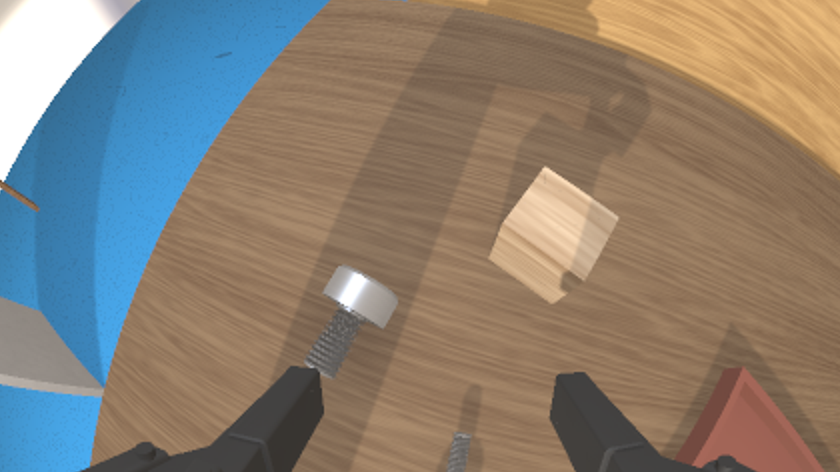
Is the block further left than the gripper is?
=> No
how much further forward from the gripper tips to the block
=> 3.8 cm
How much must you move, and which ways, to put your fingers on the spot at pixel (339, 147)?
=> 5.9 cm left; 9.2 cm up; 10.9 cm forward
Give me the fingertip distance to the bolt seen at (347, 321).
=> 5.8 cm
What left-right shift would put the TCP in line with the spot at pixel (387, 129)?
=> 3.1 cm left
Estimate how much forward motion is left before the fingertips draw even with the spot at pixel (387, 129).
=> 11.4 cm
